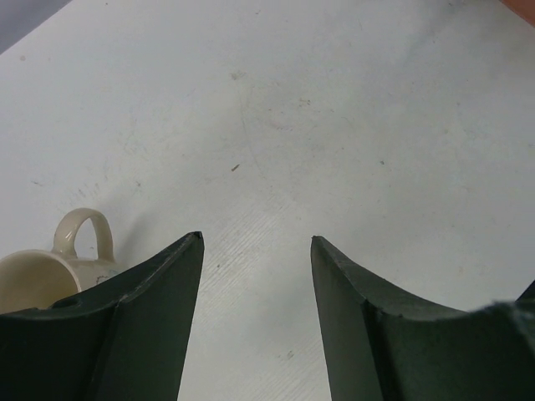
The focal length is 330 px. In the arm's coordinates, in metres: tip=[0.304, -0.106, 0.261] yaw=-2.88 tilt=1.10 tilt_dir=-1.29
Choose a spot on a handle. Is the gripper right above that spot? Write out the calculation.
Handle: at (68, 229)
Going straight down, the gripper lands at: (269, 264)
Offset right in the picture ≈ -0.171 m
Offset up in the picture ≈ 0.022 m
Picture right, in the arm's axes = (cos(yaw), sin(yaw)) = (cos(-2.88), sin(-2.88)) = (-0.966, -0.259)
Picture up, in the arm's axes = (-sin(yaw), cos(yaw)) = (0.259, -0.966)
Move = offset right * picture right + offset up * picture up = -0.171 * (-0.966, -0.259) + 0.022 * (0.259, -0.966) = (0.171, 0.023) m
Goal = tip + move = (0.304, -0.106) + (0.171, 0.023) = (0.475, -0.083) m
Distance to move = sqrt(0.171^2 + 0.023^2) = 0.173 m
Lined up (within 0.02 m)? 0.173 >= 0.02, so no
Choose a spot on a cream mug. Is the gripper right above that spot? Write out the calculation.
Cream mug: at (36, 277)
Going straight down, the gripper lands at: (269, 264)
Offset right in the picture ≈ -0.205 m
Offset up in the picture ≈ -0.021 m
Picture right, in the arm's axes = (cos(yaw), sin(yaw)) = (cos(-2.88), sin(-2.88)) = (-0.966, -0.259)
Picture up, in the arm's axes = (-sin(yaw), cos(yaw)) = (0.259, -0.966)
Move = offset right * picture right + offset up * picture up = -0.205 * (-0.966, -0.259) + (-0.021) * (0.259, -0.966) = (0.193, 0.073) m
Goal = tip + move = (0.304, -0.106) + (0.193, 0.073) = (0.497, -0.033) m
Distance to move = sqrt(0.193^2 + 0.073^2) = 0.206 m
Lined up (within 0.02 m)? 0.206 >= 0.02, so no
